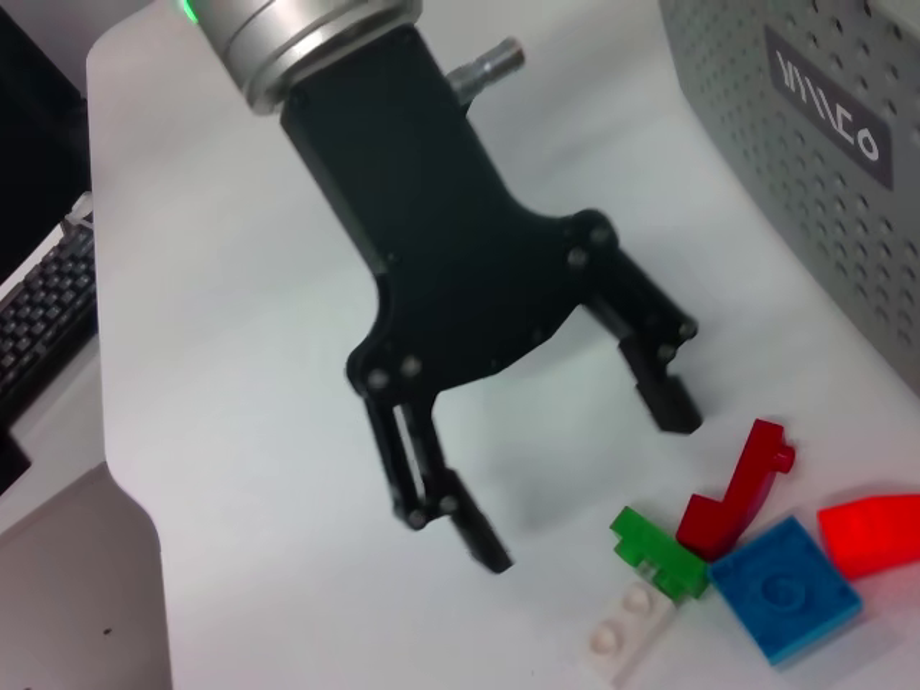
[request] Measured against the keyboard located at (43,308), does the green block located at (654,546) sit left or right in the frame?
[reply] right
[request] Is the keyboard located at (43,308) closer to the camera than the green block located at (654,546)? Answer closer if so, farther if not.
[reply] farther
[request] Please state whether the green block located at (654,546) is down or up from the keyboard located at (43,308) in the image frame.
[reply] down
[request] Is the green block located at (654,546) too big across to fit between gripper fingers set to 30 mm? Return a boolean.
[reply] false
